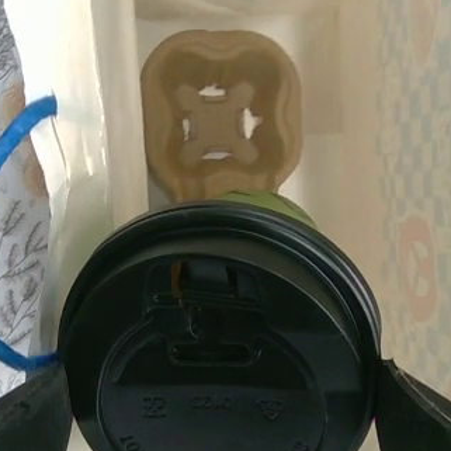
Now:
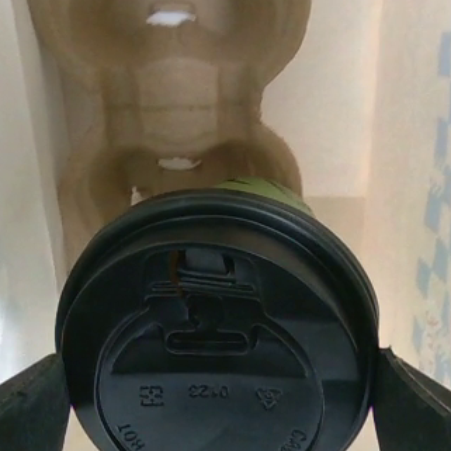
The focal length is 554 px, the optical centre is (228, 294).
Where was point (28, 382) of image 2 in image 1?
on the gripper
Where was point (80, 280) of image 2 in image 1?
moved
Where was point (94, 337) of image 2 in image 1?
moved
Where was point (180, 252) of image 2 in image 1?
moved
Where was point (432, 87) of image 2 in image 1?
[366, 177]
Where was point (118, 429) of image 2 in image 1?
moved
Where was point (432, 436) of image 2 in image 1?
on the gripper
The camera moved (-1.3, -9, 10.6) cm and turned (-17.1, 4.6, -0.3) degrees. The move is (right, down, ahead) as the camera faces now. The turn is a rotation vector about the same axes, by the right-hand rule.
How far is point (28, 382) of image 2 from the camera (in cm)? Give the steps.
Same point in image 1: it moves with the camera, so can't triangulate
Estimated depth ~ 11.8 cm
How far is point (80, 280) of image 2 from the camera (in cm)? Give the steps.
Same point in image 1: it moved, so can't triangulate
Estimated depth ~ 13.9 cm
